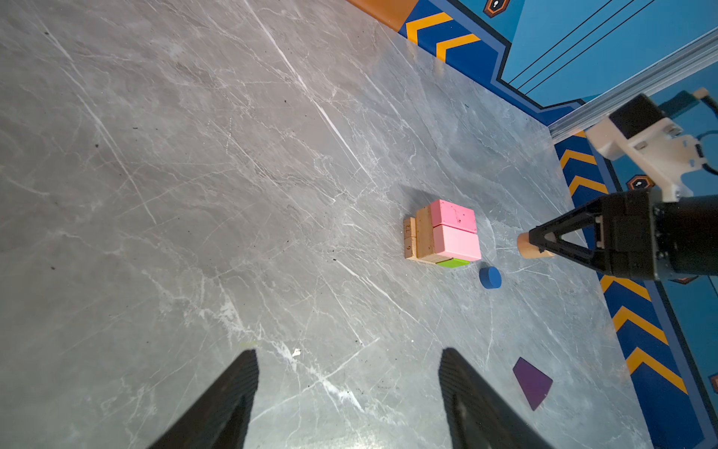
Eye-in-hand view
The spot at pixel 292,90 lies at roughly 31.6 centimeters from the camera.
As the crow flies, the spot at pixel 306,33 to the spot at pixel 292,90 is 10.6 centimeters.
Seen from the camera, the spot at pixel 241,170 lies at a depth of 25.4 centimeters.
By my estimate, the spot at pixel 183,149 is 23.4 centimeters from the camera.
The camera sees the spot at pixel 306,33 at a depth of 35.9 centimeters.
The picture puts the spot at pixel 146,128 at a depth of 22.5 centimeters.
In camera coordinates, the spot at pixel 403,37 has a depth of 48.6 centimeters.
Taking depth into account, the spot at pixel 146,128 and the spot at pixel 403,37 are 46.2 centimeters apart.
